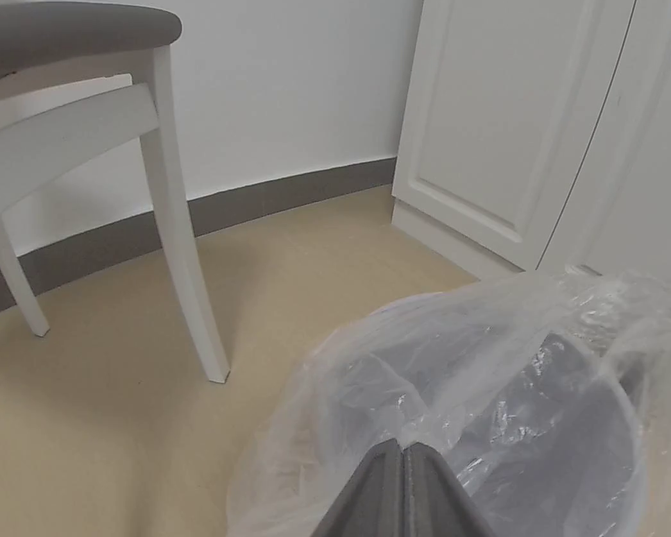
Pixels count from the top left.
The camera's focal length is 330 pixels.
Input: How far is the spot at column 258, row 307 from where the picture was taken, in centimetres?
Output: 59.2 centimetres
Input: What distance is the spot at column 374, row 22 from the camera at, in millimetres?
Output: 727 millimetres
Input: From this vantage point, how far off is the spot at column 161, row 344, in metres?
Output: 0.510 metres
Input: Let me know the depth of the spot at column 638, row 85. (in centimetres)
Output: 31.0 centimetres
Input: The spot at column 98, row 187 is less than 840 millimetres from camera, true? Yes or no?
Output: yes
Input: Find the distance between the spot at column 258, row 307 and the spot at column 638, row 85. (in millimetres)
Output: 709 millimetres
